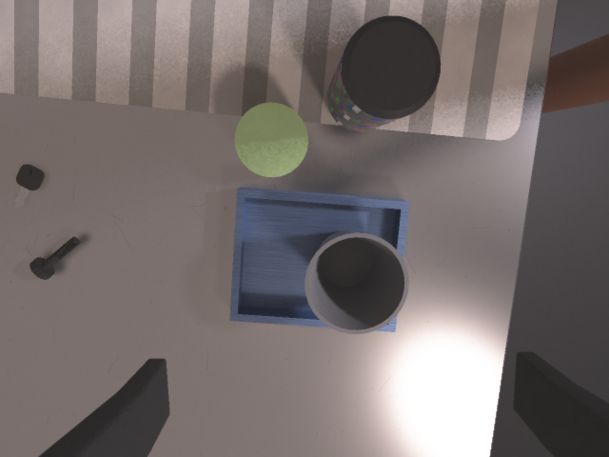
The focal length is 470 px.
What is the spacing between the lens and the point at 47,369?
1.342ft

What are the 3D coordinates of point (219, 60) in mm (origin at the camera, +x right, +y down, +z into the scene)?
(-68, -134, 371)

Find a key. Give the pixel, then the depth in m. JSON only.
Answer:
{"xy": [28, 182], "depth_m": 0.381}

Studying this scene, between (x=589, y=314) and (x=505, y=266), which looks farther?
(x=589, y=314)

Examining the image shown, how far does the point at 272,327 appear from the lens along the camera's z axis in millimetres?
406

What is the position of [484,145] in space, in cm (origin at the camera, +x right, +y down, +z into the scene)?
(14.9, -6.9, 38.5)

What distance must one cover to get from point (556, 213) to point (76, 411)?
45.79 inches

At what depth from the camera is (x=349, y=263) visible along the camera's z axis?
391 millimetres

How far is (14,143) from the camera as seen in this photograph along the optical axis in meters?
0.38

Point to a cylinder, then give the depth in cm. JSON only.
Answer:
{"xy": [271, 139], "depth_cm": 34.5}

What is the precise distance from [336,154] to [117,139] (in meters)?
0.18

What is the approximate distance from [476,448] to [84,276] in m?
0.38

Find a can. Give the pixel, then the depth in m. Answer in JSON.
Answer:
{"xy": [383, 73], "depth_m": 0.244}

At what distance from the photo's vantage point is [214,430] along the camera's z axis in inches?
16.52

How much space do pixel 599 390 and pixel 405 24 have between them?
1.38 meters

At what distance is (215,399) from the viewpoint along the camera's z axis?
0.41m

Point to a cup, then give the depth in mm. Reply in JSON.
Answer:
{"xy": [356, 282], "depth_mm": 393}

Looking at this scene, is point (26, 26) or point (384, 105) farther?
point (26, 26)

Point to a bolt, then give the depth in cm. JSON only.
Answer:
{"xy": [49, 263], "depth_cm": 38.1}

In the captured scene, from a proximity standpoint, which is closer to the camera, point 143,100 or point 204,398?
point 143,100

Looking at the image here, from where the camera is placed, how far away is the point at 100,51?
369mm

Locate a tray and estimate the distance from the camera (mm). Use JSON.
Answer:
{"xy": [291, 244], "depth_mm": 392}

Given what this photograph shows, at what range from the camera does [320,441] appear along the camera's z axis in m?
0.42
